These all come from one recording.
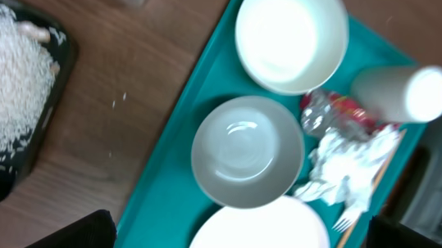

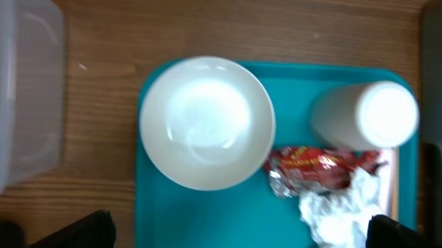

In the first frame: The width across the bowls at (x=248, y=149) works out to 11.9 centimetres.
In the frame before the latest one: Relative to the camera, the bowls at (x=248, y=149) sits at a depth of 32.1 centimetres.
